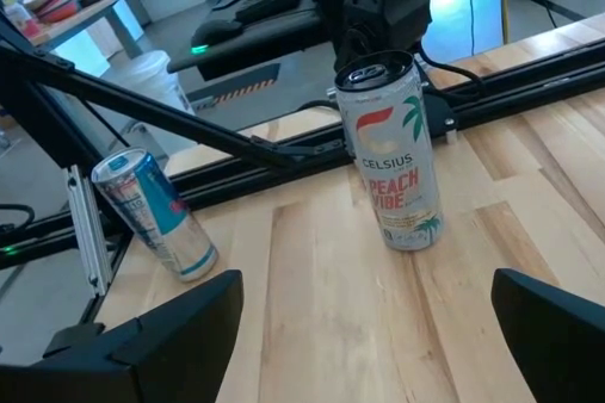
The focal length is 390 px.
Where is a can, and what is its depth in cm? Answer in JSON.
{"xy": [380, 97], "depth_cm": 24.3}
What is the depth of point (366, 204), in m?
0.40
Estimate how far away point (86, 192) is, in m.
0.45
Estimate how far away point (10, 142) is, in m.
4.09
